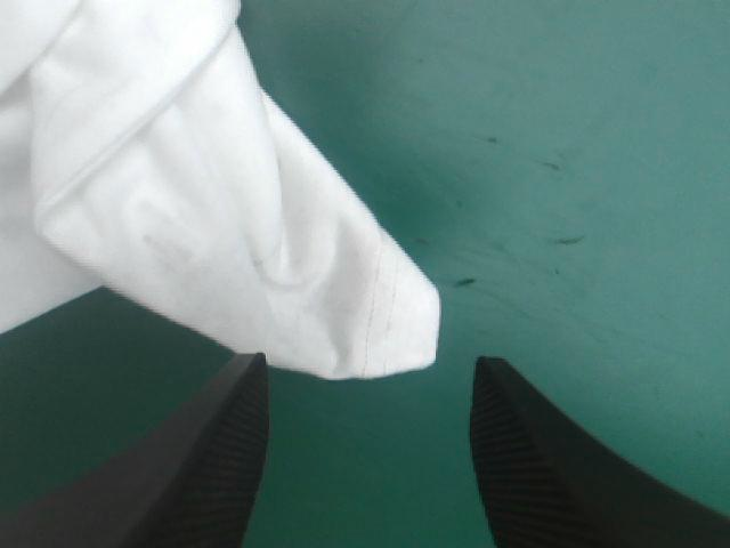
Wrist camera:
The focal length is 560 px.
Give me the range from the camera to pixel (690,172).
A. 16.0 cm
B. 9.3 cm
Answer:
A.
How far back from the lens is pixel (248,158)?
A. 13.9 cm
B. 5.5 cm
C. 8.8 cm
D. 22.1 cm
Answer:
A.
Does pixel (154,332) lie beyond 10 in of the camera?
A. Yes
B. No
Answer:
B.
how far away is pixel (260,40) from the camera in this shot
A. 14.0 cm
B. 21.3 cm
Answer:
A.
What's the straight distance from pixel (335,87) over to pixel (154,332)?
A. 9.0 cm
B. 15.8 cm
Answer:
A.
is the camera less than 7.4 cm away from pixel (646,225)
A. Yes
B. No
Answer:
B.
